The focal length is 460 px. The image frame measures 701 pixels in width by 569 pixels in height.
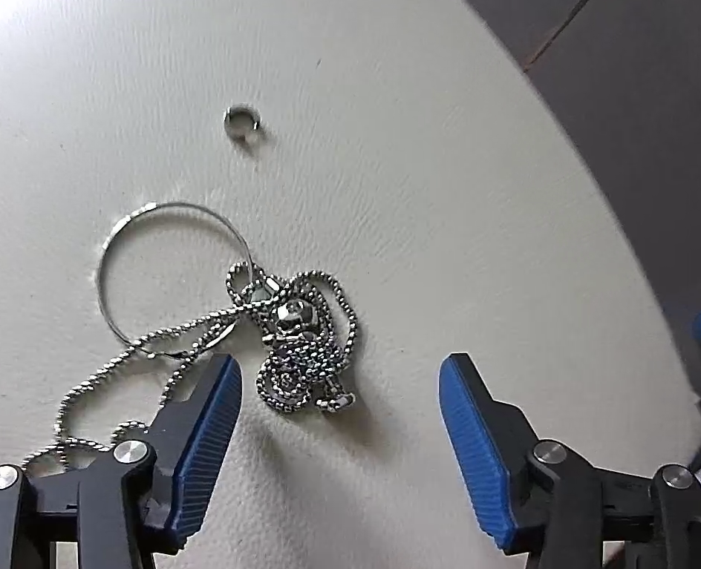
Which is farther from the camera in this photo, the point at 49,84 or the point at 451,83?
the point at 451,83

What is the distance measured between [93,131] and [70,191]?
0.024 meters

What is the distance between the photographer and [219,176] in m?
0.144

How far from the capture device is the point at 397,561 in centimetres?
12.1

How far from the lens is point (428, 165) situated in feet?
0.549

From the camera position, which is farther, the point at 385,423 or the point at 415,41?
the point at 415,41

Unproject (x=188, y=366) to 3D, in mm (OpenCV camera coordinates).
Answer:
(-46, 24, 125)

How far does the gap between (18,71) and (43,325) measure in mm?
105

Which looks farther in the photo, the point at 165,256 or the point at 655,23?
the point at 655,23

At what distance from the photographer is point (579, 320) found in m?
0.164

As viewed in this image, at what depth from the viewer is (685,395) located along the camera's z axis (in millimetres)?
168

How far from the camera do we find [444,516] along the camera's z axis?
0.129 meters

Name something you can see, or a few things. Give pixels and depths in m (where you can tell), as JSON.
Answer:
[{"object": "skull pendant", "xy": [301, 344], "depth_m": 0.133}, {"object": "white padded table", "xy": [408, 99], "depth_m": 0.175}, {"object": "thin silver bangle", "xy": [156, 269]}, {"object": "small silver ring", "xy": [240, 121]}]

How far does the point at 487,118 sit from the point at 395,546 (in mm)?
169

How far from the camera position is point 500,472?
72 mm

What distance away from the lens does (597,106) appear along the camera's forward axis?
0.482 m

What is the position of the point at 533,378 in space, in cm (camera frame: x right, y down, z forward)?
(6.5, 3.4, 15.2)

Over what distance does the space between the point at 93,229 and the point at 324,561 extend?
12.2 centimetres
